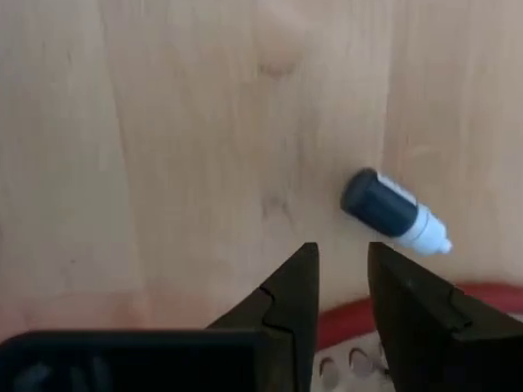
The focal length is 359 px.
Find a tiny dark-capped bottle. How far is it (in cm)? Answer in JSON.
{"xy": [395, 211], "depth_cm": 12.8}
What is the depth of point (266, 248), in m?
0.143
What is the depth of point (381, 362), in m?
0.137
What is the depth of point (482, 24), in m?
0.127
